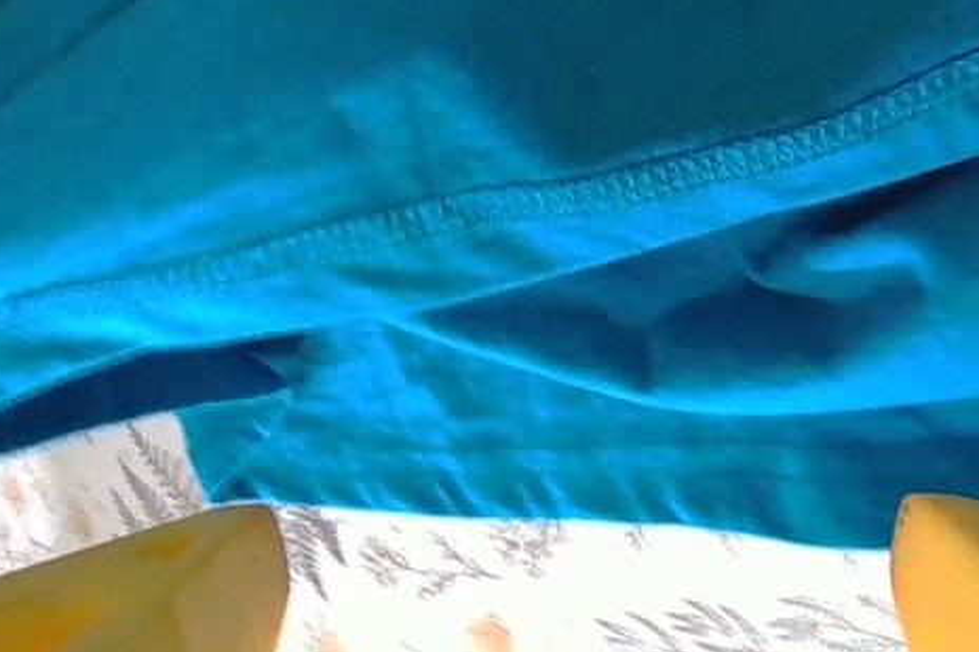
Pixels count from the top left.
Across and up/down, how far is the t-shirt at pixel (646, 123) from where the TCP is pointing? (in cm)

Slide 0.9 centimetres to the right and 3.6 centimetres up.

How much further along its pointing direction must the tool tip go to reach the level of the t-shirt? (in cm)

The t-shirt: 4.3 centimetres.

